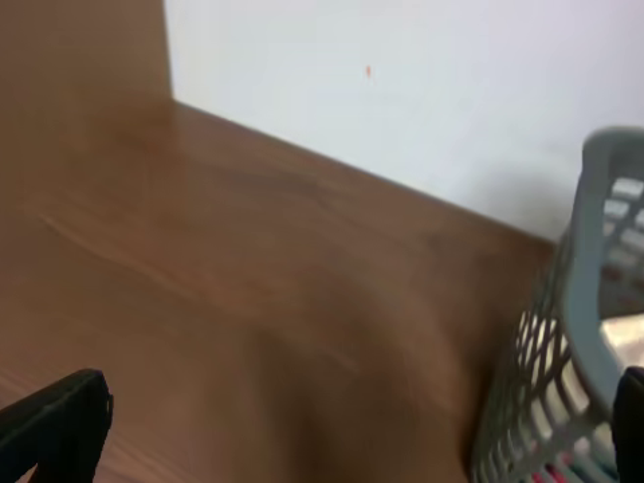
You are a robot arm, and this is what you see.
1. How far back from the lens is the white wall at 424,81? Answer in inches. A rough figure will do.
24
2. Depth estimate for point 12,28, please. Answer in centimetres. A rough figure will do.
49
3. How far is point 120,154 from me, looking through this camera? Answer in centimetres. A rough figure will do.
68
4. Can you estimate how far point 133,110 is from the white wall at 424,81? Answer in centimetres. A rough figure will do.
47
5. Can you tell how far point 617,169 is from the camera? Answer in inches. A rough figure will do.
14
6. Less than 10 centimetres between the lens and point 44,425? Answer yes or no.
Yes.
